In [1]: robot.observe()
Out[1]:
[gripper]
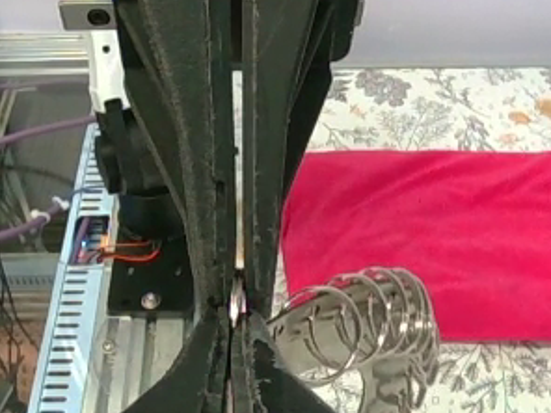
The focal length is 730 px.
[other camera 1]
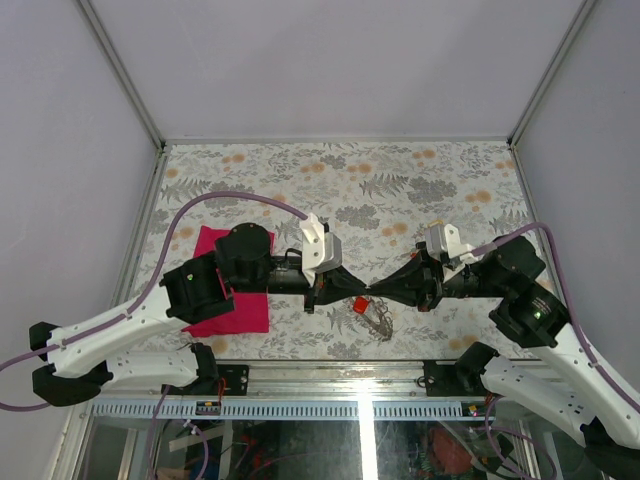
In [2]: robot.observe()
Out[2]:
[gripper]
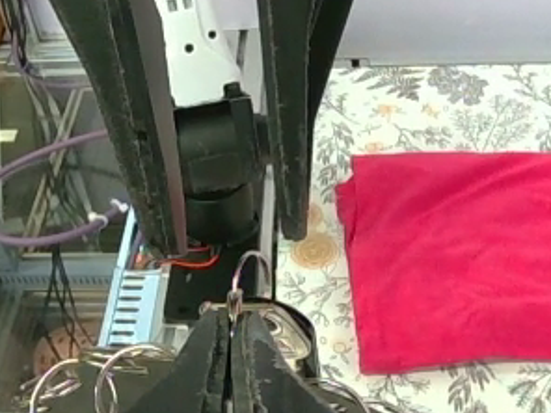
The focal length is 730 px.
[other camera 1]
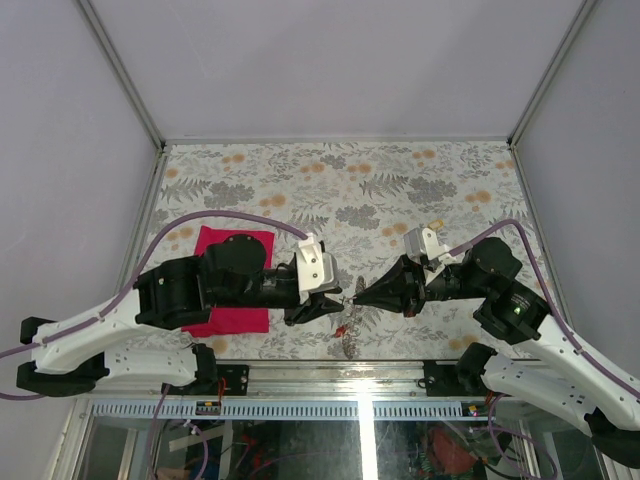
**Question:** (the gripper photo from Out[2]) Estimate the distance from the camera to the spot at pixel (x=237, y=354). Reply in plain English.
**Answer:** As far as I can tell, the spot at pixel (x=237, y=354) is 0.116 m from the camera.

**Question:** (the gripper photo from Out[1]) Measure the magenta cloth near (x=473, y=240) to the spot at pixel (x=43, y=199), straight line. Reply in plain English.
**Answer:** As the crow flies, the magenta cloth near (x=473, y=240) to the spot at pixel (x=43, y=199) is 0.388 m.

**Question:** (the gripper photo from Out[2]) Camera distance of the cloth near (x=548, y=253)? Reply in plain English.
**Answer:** The distance from the camera to the cloth near (x=548, y=253) is 0.574 m.

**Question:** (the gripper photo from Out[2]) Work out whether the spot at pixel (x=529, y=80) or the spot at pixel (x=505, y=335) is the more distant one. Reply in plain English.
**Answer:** In terms of distance to the camera, between the spot at pixel (x=529, y=80) and the spot at pixel (x=505, y=335) the larger belongs to the spot at pixel (x=529, y=80).

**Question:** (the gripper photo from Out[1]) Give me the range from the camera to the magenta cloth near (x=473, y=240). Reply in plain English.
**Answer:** As far as I can tell, the magenta cloth near (x=473, y=240) is 0.620 m from the camera.

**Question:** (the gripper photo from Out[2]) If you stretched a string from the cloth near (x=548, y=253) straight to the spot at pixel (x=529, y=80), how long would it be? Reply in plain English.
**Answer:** The distance separating the cloth near (x=548, y=253) and the spot at pixel (x=529, y=80) is roughly 0.244 m.

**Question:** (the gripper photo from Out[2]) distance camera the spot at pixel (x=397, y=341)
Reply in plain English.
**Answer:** In camera coordinates, the spot at pixel (x=397, y=341) has a depth of 0.525 m.

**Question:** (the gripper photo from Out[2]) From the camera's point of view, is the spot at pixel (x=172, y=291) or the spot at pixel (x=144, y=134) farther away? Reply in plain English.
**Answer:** Comparing the spot at pixel (x=172, y=291) and the spot at pixel (x=144, y=134), the more distant object is the spot at pixel (x=172, y=291).

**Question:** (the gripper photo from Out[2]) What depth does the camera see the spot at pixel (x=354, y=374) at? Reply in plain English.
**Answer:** The estimated depth of the spot at pixel (x=354, y=374) from the camera is 0.525 m.

